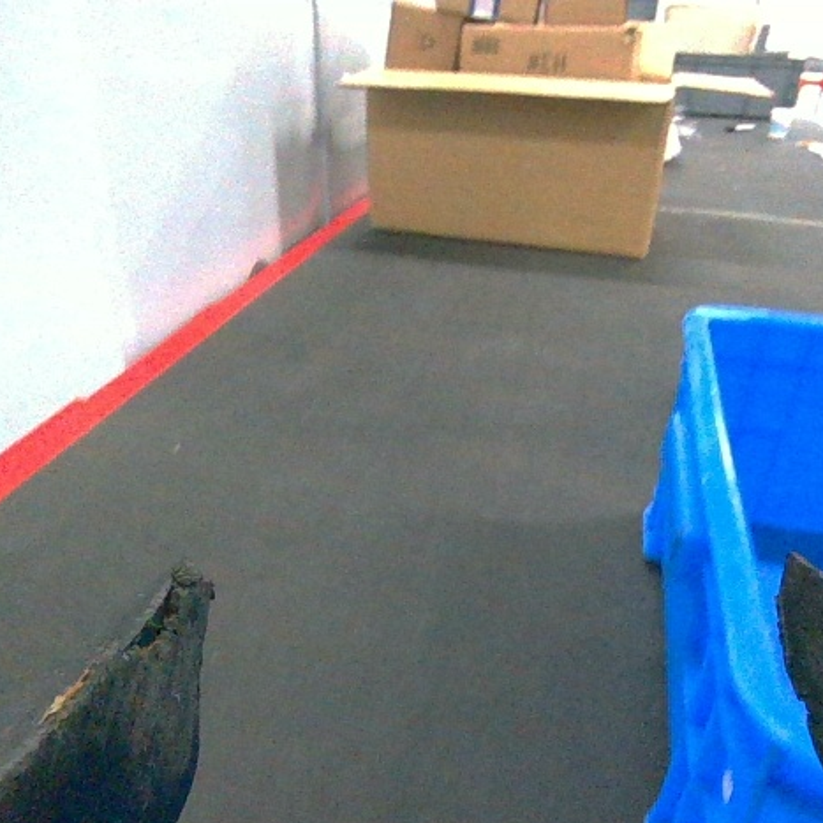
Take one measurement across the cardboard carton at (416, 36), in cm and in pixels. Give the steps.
Physical size ≈ 10.8 cm
Edges: (388, 33), (458, 41)
Size in pixels = √((458 − 388)² + (41 − 33)²) = 70 px
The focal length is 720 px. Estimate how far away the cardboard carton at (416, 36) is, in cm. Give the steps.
Distance from the camera = focal length × physical size / size in pixels = 720 × 10.8 / 70 = 111.1 cm
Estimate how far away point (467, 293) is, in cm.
94.5
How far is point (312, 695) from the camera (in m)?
0.398
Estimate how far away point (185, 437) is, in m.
0.631
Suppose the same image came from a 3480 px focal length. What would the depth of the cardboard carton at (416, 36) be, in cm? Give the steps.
Distance from the camera = focal length × physical size / size in pixels = 3480 × 10.8 / 70 = 536.9 cm
